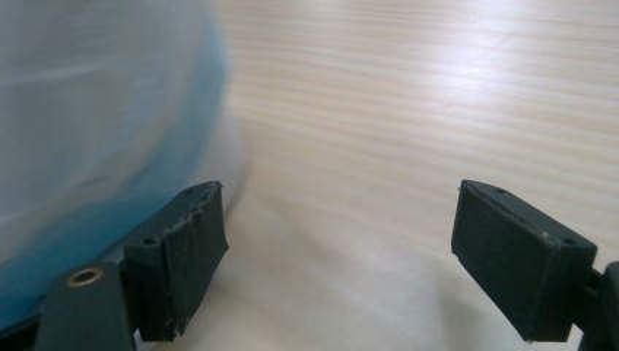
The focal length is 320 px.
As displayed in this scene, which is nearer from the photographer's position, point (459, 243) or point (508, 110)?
point (459, 243)

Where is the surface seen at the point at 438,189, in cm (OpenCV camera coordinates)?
(5.8, 0.6, 14.3)

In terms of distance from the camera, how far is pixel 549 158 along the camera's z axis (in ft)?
0.46

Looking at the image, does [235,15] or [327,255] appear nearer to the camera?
[327,255]

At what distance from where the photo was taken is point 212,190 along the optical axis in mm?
91

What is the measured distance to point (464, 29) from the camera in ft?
0.67

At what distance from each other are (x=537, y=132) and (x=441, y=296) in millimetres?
93

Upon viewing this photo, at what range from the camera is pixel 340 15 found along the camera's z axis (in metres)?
0.24

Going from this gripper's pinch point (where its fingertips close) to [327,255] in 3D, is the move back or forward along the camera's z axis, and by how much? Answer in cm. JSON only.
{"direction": "forward", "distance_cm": 2.3}

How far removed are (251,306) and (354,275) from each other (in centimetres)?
4.4

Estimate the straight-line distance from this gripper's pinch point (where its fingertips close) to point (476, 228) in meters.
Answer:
0.05

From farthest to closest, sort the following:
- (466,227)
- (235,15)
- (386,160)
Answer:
1. (235,15)
2. (386,160)
3. (466,227)

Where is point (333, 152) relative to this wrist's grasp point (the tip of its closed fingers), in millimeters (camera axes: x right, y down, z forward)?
(4, -18, 54)

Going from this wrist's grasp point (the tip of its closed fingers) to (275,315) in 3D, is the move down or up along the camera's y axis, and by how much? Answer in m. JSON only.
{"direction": "down", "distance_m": 0.049}

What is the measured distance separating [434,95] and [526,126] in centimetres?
4.7

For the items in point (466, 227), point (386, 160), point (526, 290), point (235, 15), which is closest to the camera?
point (526, 290)

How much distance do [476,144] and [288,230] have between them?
0.325ft

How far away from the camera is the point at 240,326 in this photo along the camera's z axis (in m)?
0.13

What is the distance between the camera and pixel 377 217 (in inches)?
5.54

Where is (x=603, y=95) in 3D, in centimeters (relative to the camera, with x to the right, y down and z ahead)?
(14.4, -3.9, 15.4)

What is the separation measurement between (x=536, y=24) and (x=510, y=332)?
18.3 cm

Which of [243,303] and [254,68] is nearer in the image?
[243,303]

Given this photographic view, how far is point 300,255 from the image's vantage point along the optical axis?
0.453 ft

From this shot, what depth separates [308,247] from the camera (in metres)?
0.14

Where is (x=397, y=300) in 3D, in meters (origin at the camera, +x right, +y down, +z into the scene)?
(0.034, 0.047, 0.120)

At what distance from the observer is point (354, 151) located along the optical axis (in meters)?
0.16
